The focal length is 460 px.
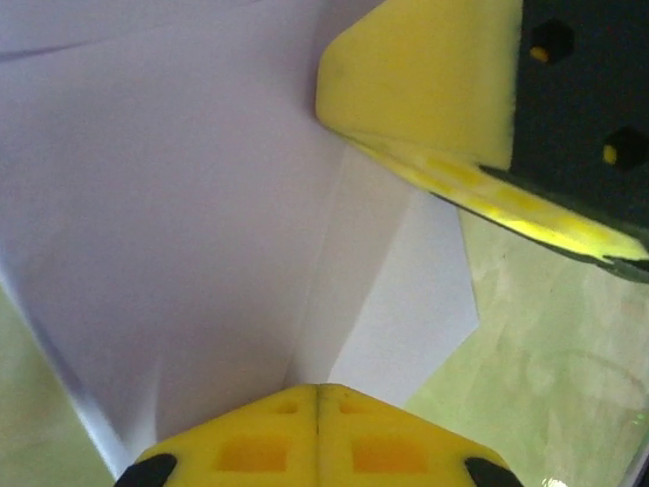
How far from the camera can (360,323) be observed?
4.14 inches

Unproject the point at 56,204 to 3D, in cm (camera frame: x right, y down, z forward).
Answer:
(-3.7, -0.5, 6.2)

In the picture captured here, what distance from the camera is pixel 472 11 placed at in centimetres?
6.5

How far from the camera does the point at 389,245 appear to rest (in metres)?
0.11

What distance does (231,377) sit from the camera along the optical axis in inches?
3.30

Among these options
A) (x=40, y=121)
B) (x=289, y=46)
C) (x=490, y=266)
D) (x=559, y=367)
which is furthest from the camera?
(x=559, y=367)

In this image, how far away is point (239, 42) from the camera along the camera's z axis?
7.9 cm

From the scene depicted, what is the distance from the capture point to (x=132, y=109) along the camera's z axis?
68 mm

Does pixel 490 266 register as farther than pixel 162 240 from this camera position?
Yes

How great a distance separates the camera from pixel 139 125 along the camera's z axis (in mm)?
69

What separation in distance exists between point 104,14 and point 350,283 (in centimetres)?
6.8

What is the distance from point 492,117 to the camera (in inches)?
2.51

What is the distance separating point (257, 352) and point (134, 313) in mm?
25

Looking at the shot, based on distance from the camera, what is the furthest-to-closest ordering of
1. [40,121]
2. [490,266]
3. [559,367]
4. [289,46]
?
[559,367] > [490,266] > [289,46] > [40,121]

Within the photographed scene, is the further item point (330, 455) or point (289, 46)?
point (289, 46)

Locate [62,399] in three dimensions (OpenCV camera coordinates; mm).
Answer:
(-38, 23, 65)

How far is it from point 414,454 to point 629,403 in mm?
244

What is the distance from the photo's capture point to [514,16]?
0.205 ft

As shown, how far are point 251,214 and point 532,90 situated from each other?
0.161 ft

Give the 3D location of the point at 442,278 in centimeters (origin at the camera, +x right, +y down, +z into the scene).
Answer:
(3.2, 0.9, 12.5)

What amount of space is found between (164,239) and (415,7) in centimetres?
5.4

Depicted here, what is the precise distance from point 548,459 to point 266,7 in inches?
7.57

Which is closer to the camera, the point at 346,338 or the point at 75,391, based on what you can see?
the point at 75,391
